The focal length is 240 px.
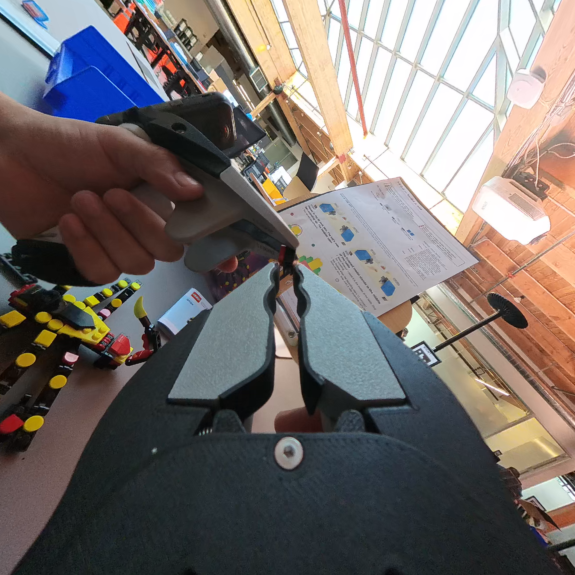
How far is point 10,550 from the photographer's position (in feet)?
0.37

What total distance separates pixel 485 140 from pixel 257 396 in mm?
6475

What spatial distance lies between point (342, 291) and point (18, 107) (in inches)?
16.10

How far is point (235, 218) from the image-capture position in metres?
0.15

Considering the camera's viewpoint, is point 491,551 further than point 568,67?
No

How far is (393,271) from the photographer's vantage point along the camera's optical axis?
46.1 centimetres

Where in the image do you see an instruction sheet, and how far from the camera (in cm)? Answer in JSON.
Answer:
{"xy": [389, 242], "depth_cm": 49.8}

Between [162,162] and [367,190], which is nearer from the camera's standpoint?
[162,162]

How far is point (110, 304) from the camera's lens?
221mm

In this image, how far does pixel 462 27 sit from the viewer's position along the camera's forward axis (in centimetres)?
389.3

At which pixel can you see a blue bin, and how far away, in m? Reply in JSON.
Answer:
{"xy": [93, 81], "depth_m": 0.294}

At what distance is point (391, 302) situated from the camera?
430 mm

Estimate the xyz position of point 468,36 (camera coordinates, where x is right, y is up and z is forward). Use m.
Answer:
(2.951, 4.083, 3.932)

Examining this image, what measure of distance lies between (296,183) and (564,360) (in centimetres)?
603.2

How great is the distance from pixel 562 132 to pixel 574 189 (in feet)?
1.97

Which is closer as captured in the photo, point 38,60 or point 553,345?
point 38,60

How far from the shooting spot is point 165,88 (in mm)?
3619

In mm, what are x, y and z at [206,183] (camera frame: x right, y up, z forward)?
(-51, 66, 152)

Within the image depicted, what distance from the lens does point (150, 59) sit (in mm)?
4409
